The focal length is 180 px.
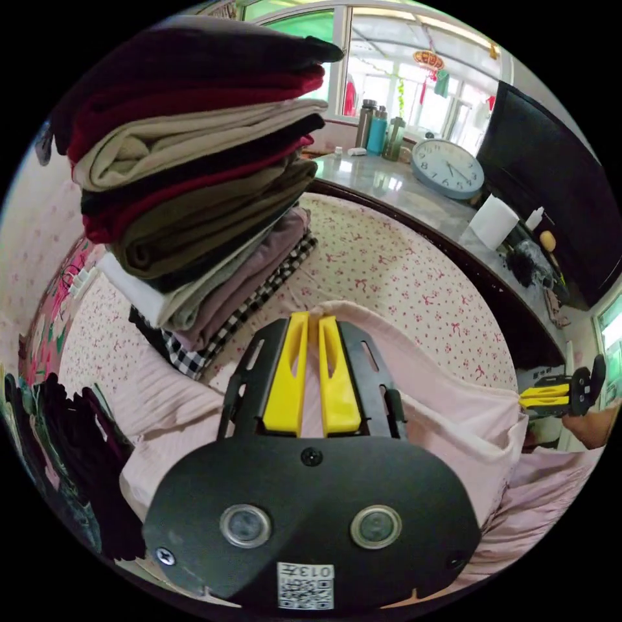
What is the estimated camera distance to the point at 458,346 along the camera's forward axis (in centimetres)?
30.6

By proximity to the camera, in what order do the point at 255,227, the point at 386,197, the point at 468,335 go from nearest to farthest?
the point at 255,227 < the point at 468,335 < the point at 386,197

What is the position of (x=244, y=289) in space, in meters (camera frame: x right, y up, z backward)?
(-0.113, 0.045, -0.288)

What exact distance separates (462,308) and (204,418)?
0.58 metres

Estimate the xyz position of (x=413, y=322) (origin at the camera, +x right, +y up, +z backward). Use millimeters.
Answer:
(199, -13, -329)

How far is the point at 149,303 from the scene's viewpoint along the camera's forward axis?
6.42 inches

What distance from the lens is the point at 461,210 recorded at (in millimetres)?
515

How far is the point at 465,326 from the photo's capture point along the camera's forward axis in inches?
12.86

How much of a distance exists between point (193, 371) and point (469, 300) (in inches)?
23.94

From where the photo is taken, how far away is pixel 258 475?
1.58 inches

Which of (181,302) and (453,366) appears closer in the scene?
(181,302)

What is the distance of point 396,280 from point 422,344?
151 mm

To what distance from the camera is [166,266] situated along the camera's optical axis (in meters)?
0.14

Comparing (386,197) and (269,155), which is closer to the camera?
(269,155)

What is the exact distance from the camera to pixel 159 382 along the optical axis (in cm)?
20.3

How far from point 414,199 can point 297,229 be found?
484 mm

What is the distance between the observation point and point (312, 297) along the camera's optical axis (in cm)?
35.1

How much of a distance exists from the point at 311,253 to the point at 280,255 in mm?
101

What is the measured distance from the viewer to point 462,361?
291 mm

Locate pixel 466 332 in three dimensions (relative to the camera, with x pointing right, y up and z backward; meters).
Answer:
(0.342, -0.036, -0.320)

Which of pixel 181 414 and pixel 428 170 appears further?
pixel 428 170

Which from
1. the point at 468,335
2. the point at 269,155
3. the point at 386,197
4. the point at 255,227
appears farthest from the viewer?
the point at 386,197

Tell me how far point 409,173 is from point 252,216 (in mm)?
871
